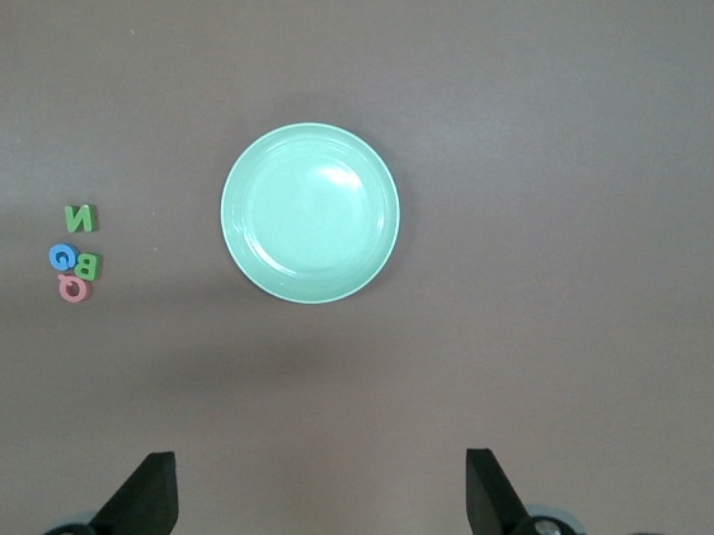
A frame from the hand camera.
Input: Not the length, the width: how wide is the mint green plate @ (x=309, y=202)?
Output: About 0.198 meters
